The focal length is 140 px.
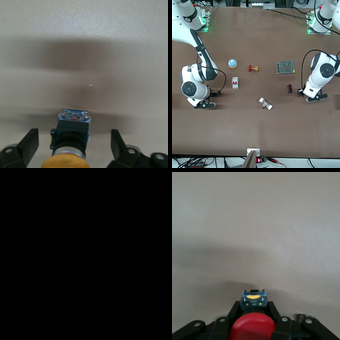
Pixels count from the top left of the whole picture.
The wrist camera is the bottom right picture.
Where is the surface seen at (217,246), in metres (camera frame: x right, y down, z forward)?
(-0.056, -0.013, 0.201)

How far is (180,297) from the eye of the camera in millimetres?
208

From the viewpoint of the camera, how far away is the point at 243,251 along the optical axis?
20.1cm

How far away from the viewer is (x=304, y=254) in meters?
0.200

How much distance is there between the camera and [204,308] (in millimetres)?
209

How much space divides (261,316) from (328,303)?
14.9 centimetres

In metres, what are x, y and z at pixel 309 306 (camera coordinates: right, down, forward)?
(0.084, 0.079, 0.206)

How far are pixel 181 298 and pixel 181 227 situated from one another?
4.16 inches

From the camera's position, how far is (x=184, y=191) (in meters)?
0.196

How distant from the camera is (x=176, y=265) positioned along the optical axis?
0.670 feet

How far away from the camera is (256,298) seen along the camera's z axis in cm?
13.8

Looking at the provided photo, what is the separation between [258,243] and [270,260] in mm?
32

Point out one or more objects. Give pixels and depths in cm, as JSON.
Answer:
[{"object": "red button", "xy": [253, 326], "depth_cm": 10.4}]

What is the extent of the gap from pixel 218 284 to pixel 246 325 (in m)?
0.113

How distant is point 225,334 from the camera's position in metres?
0.091
